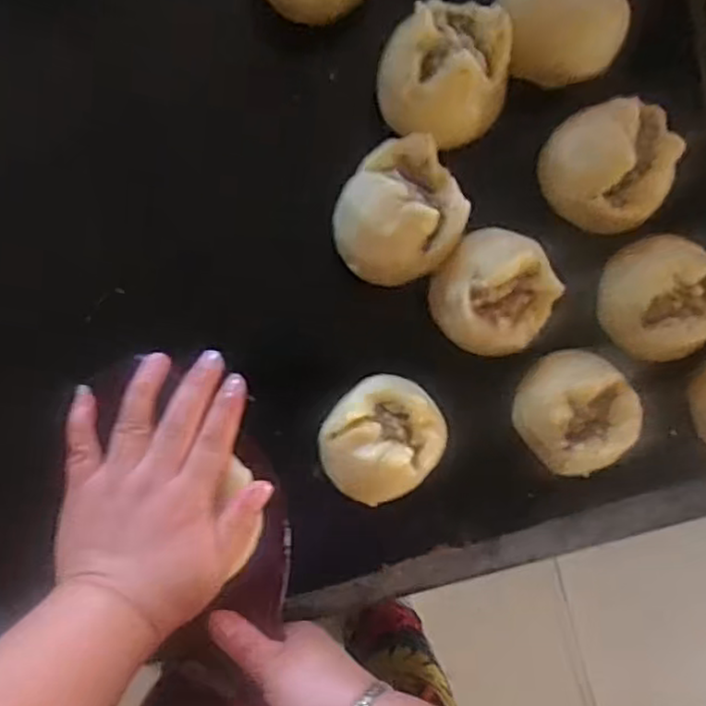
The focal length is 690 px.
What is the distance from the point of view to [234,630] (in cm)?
41.0

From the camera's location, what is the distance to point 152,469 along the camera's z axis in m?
0.39

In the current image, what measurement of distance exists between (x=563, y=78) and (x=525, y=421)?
0.21m

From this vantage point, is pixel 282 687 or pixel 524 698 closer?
pixel 282 687

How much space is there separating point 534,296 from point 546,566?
93.8 cm

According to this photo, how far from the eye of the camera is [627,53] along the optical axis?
55.4cm

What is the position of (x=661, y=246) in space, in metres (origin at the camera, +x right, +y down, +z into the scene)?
(0.187, -0.063, 0.442)

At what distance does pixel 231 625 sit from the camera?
1.351ft

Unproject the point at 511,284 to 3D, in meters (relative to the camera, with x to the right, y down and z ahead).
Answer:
(0.094, -0.040, 0.425)

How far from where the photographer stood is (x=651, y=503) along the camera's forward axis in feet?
1.66

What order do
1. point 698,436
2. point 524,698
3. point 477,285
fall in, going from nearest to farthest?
1. point 477,285
2. point 698,436
3. point 524,698

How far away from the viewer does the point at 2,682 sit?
0.29 m

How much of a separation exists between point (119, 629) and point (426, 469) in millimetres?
201

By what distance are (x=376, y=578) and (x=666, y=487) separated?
0.22 metres

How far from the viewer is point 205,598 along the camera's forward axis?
39.1cm

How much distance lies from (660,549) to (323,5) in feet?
5.92

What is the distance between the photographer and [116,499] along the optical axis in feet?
1.27

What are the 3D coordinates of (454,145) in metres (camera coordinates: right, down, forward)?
(0.061, -0.125, 0.443)

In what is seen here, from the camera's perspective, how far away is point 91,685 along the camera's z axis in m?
0.32

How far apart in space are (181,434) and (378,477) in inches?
4.75

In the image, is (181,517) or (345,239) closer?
(181,517)

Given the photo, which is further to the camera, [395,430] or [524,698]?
[524,698]

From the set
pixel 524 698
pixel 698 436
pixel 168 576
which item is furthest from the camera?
pixel 524 698
